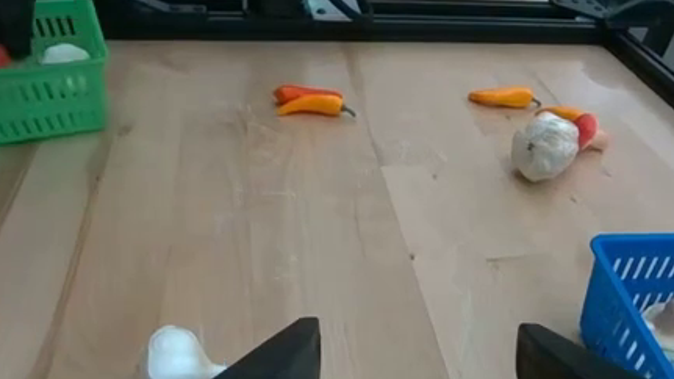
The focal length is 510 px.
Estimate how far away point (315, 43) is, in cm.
50.5
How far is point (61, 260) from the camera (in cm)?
28.0
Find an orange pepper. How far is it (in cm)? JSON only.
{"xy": [322, 104], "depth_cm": 40.3}
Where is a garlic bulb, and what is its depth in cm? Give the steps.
Position in the image: (546, 143)
Endpoints: (519, 171), (569, 121)
Size in the image = √((569 − 519)² + (171 − 121)²) = 71 px
Physical size ≈ 4.7 cm
Distance from the camera = focal length × physical size / size in the image = 510 × 4.7 / 71 = 33.8 cm
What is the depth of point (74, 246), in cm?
28.9
